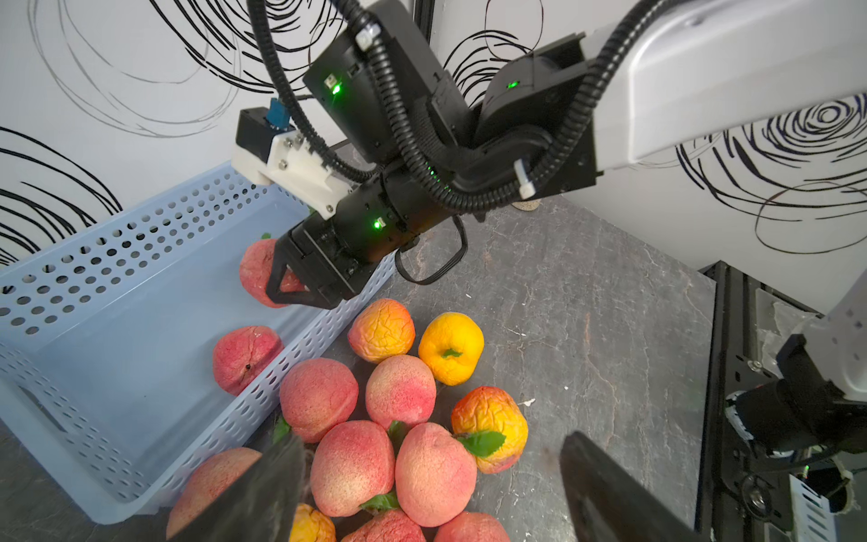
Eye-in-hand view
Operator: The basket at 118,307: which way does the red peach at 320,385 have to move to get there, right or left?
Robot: left
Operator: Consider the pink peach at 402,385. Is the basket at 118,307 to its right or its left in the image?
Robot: left
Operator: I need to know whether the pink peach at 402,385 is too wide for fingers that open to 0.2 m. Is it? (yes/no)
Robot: No
